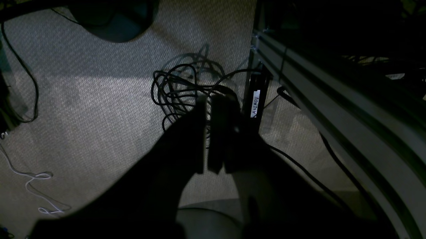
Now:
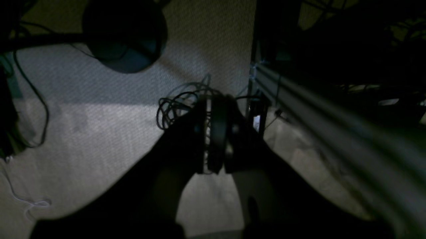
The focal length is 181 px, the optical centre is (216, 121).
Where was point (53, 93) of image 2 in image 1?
[39, 65]
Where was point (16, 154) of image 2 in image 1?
[11, 129]
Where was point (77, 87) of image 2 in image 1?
[63, 57]
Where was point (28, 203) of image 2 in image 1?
[28, 176]
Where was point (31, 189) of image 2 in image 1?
[31, 162]
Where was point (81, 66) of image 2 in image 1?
[65, 34]
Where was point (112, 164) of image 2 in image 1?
[109, 138]
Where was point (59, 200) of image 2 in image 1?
[61, 173]
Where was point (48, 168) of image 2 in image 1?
[45, 142]
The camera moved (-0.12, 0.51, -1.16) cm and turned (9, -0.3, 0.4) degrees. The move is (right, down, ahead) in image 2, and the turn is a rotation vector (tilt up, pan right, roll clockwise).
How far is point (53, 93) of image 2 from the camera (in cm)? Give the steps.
Match in image 1: (39, 65)
Lens distortion: small
Corrected for the turn = (39, 65) rotated by (-9, 0.3, -0.4) degrees = (47, 96)
Shift in x = 47 - 53 = -6 px, too small to triangulate
Estimated depth: about 27.7 cm
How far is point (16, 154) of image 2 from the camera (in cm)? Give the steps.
Match in image 1: (11, 129)
Lens distortion: too large to triangulate
Estimated depth: about 31.6 cm
